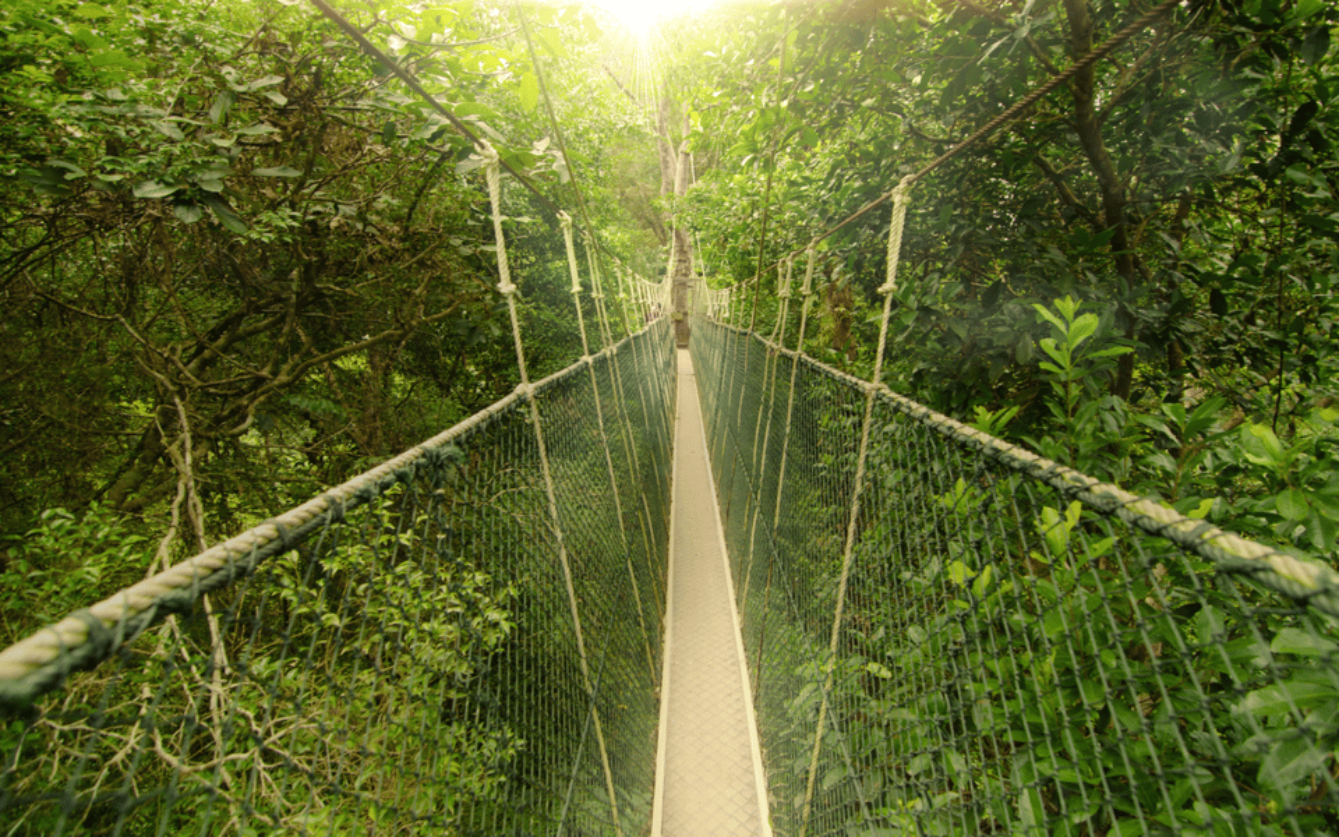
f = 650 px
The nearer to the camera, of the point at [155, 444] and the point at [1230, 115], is the point at [1230, 115].
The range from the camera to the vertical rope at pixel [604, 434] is 3.37 m.
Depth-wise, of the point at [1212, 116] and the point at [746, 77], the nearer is the point at [1212, 116].
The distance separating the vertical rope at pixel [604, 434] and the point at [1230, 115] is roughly 3.05 m.
